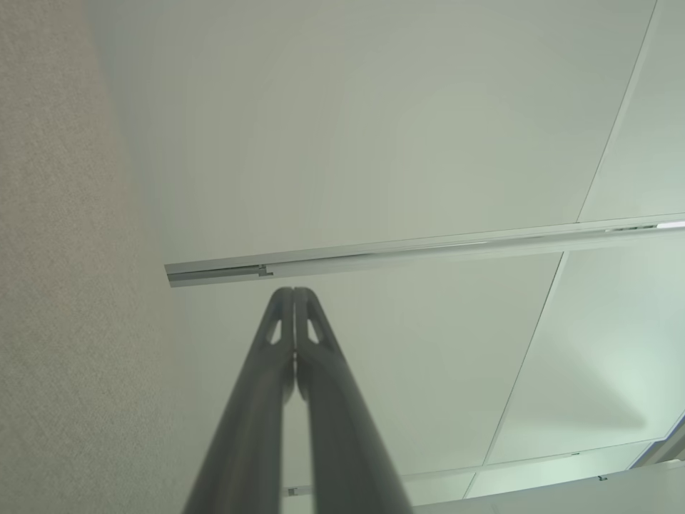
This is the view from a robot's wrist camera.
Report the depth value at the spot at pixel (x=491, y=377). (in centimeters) The spot at pixel (x=491, y=377) sits about 110.2 cm away.
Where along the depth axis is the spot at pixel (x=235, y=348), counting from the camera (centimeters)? The spot at pixel (x=235, y=348) sits about 88.0 cm away.
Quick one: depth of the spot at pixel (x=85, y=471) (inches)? Somewhere near 7.8 in.
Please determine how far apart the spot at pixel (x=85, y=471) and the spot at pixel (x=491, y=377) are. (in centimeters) Just about 112.1 cm.
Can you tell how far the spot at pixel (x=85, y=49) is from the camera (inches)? 10.7 in or so.
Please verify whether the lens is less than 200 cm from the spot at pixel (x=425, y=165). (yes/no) Yes.
